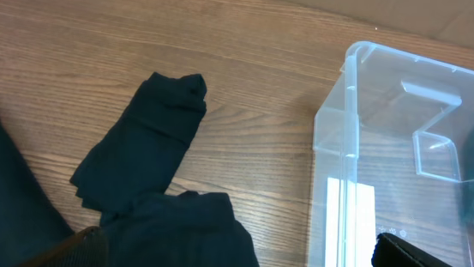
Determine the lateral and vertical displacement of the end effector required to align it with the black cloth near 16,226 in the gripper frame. 22.1 centimetres left and 12.1 centimetres down
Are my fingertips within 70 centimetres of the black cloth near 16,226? Yep
